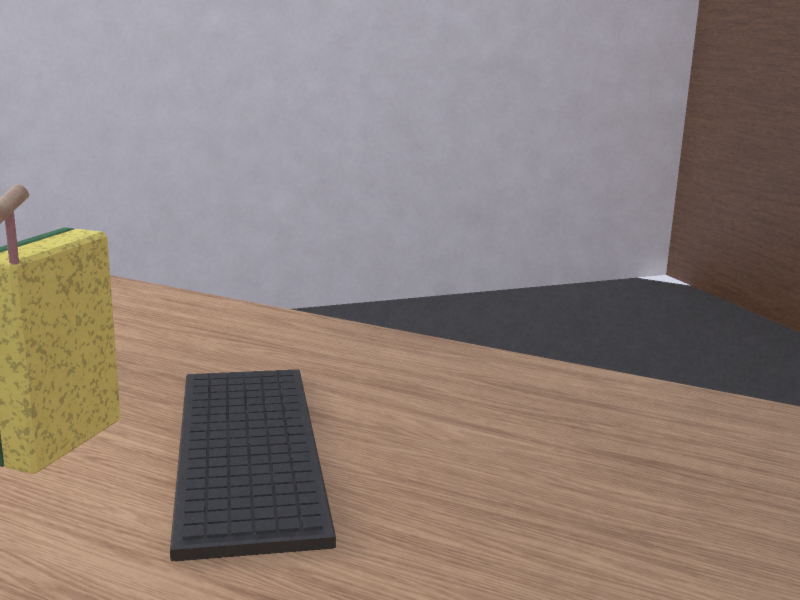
[request] Give me the range from the camera to the keyboard at (x=248, y=469). Use a full sentence.
[reply] The keyboard at (x=248, y=469) lies at roughly 827 millimeters from the camera.
[request] hey which is further back, the spot at (x=330, y=547) or the spot at (x=706, y=305)
Use a full sentence.
[reply] As for the spot at (x=330, y=547) and the spot at (x=706, y=305), the farther away is the spot at (x=706, y=305).
[request] I'm checking: the sponge at (x=55, y=347) further than 830 millimeters from the camera?
[reply] No
[request] Tell me the distance from the viewpoint to the spot at (x=606, y=380). Use a full sentence.
[reply] The camera depth at the spot at (x=606, y=380) is 1091 millimeters.
[request] Camera-to-spot at (x=243, y=383) range? Use a full sentence.
[reply] The spot at (x=243, y=383) sits 1016 millimeters from the camera.
[request] Can you measure the sponge at (x=55, y=347) to the keyboard at (x=248, y=469)? Use a full sentence.
[reply] The distance of the sponge at (x=55, y=347) from the keyboard at (x=248, y=469) is about 448 millimeters.
[request] Which one is farther, camera-wise: the spot at (x=264, y=359) or the spot at (x=795, y=586)? Use a full sentence.
[reply] From the camera's viewpoint, the farther of the spot at (x=264, y=359) and the spot at (x=795, y=586) is the spot at (x=264, y=359).
[request] Report the depth value at the spot at (x=291, y=437). Use a full sentence.
[reply] As far as I can tell, the spot at (x=291, y=437) is 885 millimeters from the camera.
